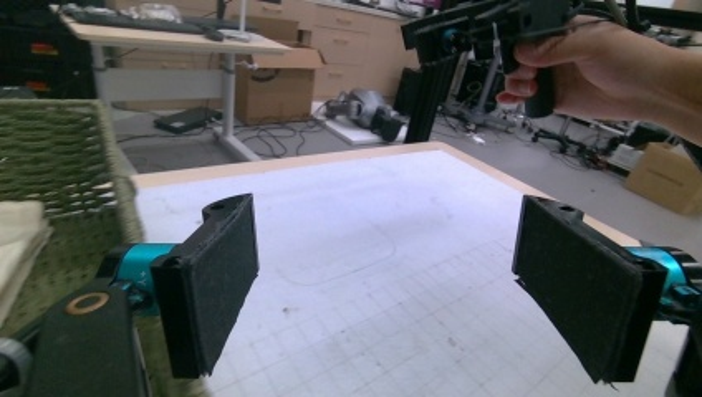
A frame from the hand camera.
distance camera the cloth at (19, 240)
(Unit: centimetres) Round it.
28
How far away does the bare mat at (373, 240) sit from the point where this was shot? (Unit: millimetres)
420
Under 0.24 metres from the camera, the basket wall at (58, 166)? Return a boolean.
false
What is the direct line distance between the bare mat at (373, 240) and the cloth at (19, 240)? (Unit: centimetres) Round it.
32
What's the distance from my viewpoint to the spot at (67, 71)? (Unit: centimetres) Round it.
210
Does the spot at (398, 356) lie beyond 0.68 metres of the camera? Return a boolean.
false
